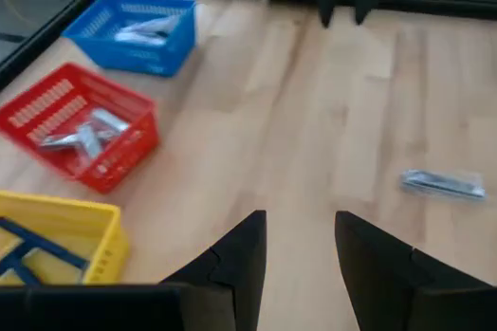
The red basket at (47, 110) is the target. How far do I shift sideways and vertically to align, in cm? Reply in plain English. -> Shift it 28.1 cm to the left and 0.3 cm up.
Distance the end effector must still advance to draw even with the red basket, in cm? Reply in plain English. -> 26.8 cm in the pointing direction.
